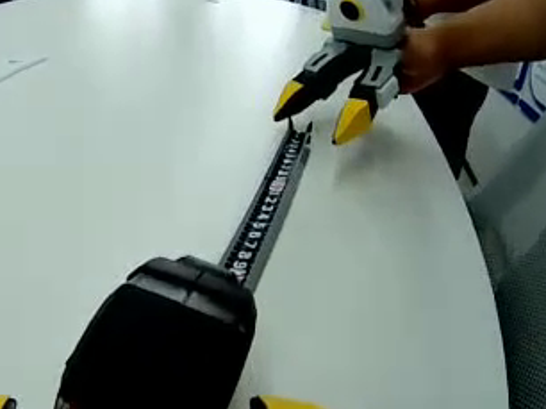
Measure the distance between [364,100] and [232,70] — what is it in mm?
253

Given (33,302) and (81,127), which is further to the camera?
(81,127)

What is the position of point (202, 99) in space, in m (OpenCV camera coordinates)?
(-0.076, -0.121, 0.416)

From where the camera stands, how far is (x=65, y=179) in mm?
246

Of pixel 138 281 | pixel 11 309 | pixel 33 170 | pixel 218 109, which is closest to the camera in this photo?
pixel 138 281

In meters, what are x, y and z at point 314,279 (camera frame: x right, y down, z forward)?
(0.028, 0.046, 0.236)

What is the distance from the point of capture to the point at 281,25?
3.247 ft

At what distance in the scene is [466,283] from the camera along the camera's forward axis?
28.1cm

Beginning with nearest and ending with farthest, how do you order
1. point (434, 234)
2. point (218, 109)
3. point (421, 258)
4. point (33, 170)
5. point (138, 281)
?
1. point (138, 281)
2. point (33, 170)
3. point (421, 258)
4. point (434, 234)
5. point (218, 109)

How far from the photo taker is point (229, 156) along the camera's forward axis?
327 mm

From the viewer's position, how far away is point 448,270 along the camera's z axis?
28.7cm

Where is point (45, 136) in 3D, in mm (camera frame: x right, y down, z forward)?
(-195, -64, 283)

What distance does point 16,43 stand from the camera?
49.5cm

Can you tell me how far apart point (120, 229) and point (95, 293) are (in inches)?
2.12

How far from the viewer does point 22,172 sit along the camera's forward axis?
0.782 feet

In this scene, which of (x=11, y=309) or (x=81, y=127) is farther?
(x=81, y=127)

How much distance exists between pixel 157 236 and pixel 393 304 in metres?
0.162

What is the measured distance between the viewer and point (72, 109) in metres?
0.333

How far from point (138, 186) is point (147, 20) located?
64.9 cm

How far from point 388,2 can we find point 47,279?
0.380 m

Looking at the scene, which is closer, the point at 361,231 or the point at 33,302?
the point at 33,302

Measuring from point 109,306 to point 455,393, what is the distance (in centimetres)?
21.3

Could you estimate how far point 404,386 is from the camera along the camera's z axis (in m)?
0.190
